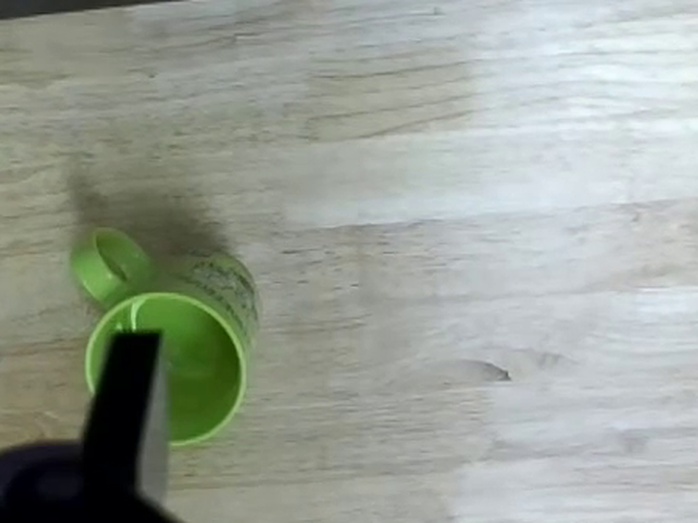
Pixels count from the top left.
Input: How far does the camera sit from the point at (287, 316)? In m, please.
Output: It's about 0.680 m away.
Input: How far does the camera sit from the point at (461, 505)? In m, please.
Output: It's about 0.713 m away.
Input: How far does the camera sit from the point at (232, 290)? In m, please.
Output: It's about 0.640 m away.
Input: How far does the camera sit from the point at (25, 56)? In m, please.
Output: It's about 0.640 m away.
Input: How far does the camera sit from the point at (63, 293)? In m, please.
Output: It's about 0.680 m away.
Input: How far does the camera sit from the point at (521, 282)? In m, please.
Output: It's about 0.671 m away.
